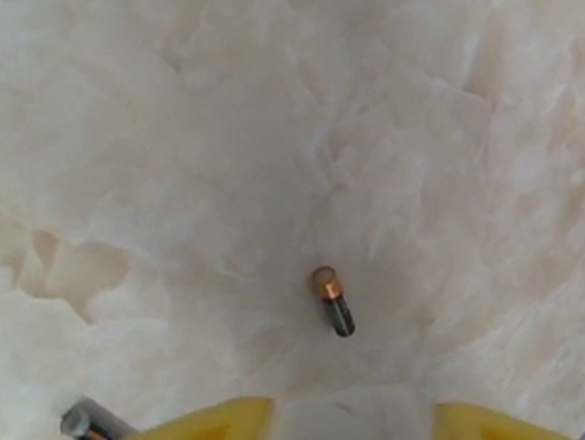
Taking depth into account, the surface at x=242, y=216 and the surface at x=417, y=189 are 99 millimetres apart.
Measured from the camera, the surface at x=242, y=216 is 284 millimetres away.
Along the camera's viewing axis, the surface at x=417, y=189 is 344 millimetres out.
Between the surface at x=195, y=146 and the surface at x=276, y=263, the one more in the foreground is the surface at x=195, y=146.
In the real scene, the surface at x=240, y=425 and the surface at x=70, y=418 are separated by 217 millimetres, point to point.
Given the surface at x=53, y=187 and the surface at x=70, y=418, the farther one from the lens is the surface at x=70, y=418.
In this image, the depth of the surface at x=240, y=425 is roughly 83 millimetres.
